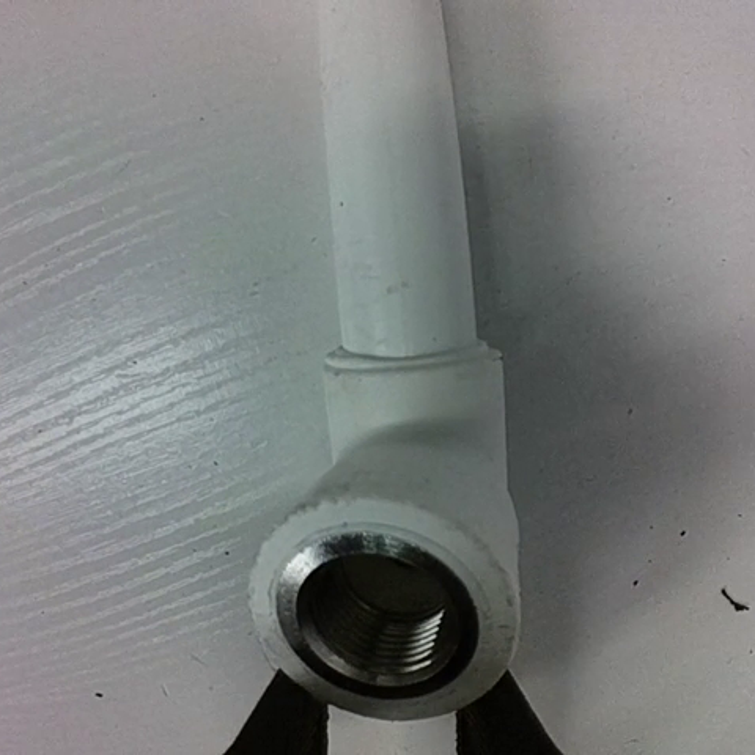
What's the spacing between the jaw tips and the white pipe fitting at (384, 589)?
22 millimetres.
